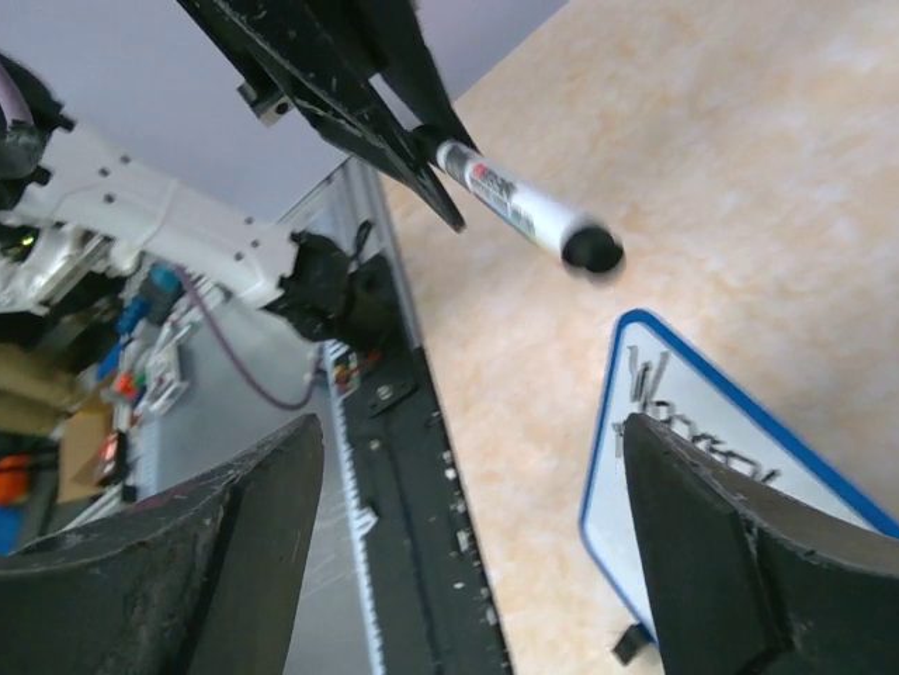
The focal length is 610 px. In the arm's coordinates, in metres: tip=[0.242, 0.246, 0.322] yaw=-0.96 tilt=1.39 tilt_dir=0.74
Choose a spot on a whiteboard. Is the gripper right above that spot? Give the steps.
Whiteboard: pixel (663, 383)
Where the gripper would land: (754, 565)
Error right in the image ≈ 0.005 m, after correcting for the viewing angle (in raw pixels, the point is left of the landing spot)
Error up in the image ≈ 0.063 m
Image right, in the arm's axes = (cos(yaw), sin(yaw)) = (cos(-0.96), sin(-0.96)) = (0.574, -0.819)
Image up, in the arm's axes = (-sin(yaw), cos(yaw)) = (0.819, 0.574)
Move = error right · image right + error up · image up = 0.005 · (0.574, -0.819) + 0.063 · (0.819, 0.574) = (0.054, 0.032) m
Goal = tip + move = (0.242, 0.246) + (0.054, 0.032) = (0.296, 0.278) m
Distance to move = √(0.054² + 0.032²) = 0.063 m
Lined up (within 0.02 m)? 0.063 ≥ 0.02, so no
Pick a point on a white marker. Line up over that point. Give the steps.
White marker: pixel (559, 228)
Where the gripper would land: (754, 565)
Error right in the image ≈ 0.031 m, after correcting for the viewing angle (in raw pixels, the point is left of the landing spot)
Error up in the image ≈ 0.041 m
Image right, in the arm's axes = (cos(yaw), sin(yaw)) = (cos(-0.96), sin(-0.96)) = (0.574, -0.819)
Image up, in the arm's axes = (-sin(yaw), cos(yaw)) = (0.819, 0.574)
Move = error right · image right + error up · image up = 0.031 · (0.574, -0.819) + 0.041 · (0.819, 0.574) = (0.051, -0.002) m
Goal = tip + move = (0.242, 0.246) + (0.051, -0.002) = (0.293, 0.244) m
Distance to move = √(0.051² + (-0.002)²) = 0.051 m
Lined up before the move (within 0.02 m)? 0.051 ≥ 0.02, so no
